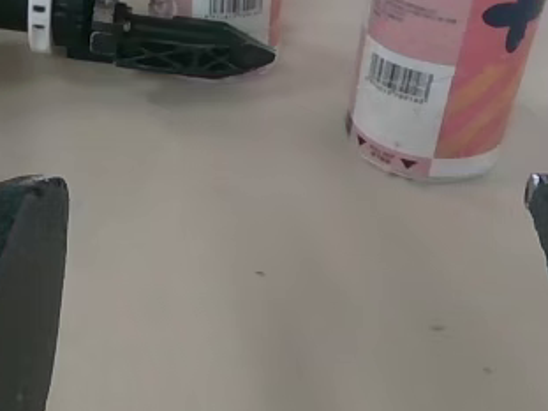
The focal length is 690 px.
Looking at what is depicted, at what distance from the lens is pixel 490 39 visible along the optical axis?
24.5cm

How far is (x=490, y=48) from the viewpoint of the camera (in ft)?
0.812

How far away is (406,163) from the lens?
0.932 feet

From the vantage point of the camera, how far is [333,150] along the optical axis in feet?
1.012

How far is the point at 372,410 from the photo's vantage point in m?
0.207

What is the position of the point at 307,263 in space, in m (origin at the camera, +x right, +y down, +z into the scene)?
(0.011, 0.020, 0.252)

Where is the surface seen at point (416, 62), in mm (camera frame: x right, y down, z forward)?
(52, -53, 255)

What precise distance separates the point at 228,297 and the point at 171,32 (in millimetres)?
136

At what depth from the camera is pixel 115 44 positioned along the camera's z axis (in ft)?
1.010

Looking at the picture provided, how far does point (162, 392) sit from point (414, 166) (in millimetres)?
138

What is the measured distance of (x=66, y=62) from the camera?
13.67 inches

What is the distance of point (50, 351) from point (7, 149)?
220 millimetres

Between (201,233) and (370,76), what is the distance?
0.090m

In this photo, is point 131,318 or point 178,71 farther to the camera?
point 178,71

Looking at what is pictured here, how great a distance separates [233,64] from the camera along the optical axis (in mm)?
322

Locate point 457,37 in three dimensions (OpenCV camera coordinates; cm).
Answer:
(6.5, -6.0, 24.5)

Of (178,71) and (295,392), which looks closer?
(295,392)

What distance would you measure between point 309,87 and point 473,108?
0.104m

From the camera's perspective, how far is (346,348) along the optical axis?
22.3 cm

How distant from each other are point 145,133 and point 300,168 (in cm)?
7.2

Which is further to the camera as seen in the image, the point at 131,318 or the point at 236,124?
the point at 236,124
